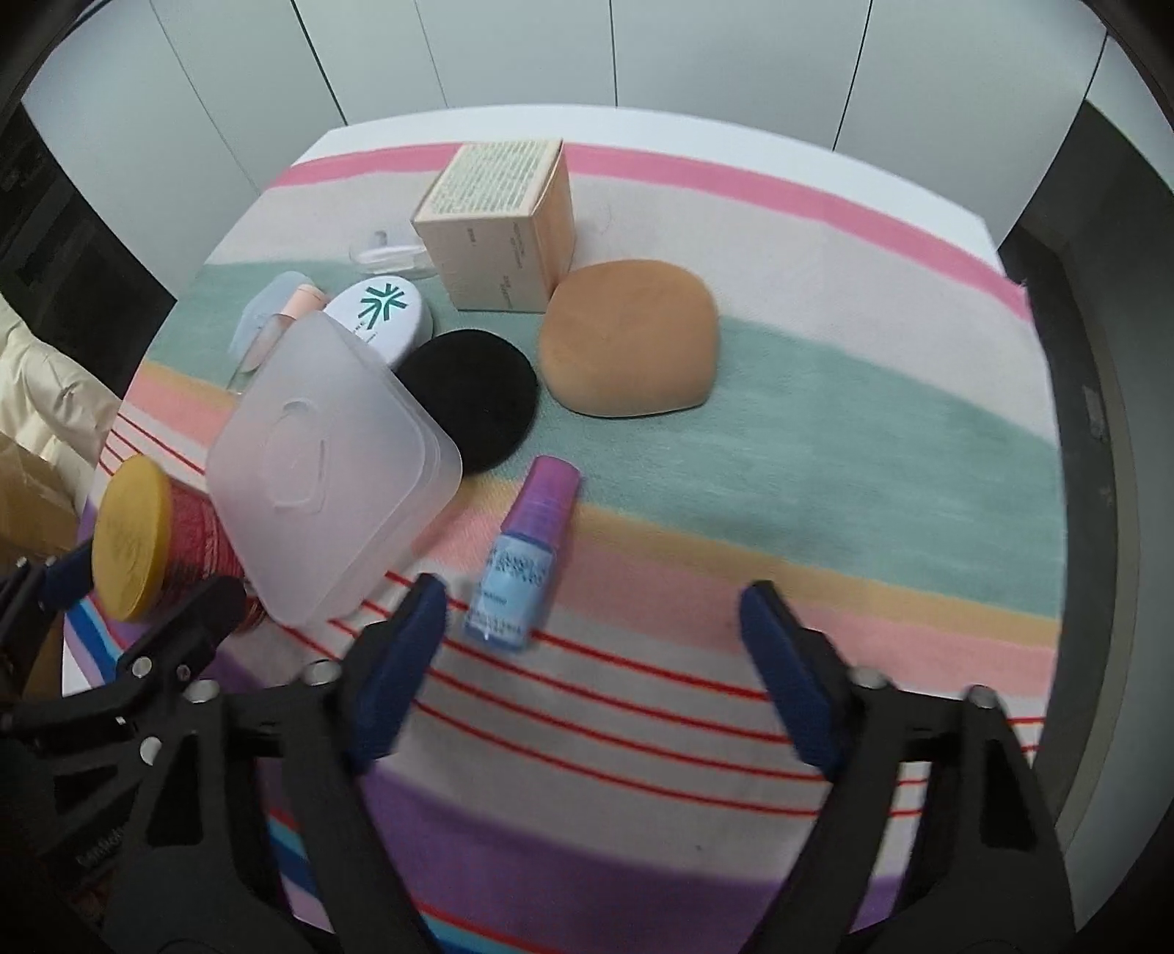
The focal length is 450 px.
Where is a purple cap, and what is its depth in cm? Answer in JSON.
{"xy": [543, 497], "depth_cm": 12.7}
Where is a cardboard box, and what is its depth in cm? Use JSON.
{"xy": [500, 228], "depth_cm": 12.6}
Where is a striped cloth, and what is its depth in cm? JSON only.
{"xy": [808, 456], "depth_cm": 13.8}
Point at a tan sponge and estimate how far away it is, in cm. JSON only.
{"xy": [628, 338], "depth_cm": 14.3}
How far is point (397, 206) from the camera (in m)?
0.20
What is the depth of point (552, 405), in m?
0.15
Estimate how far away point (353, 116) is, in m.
0.93
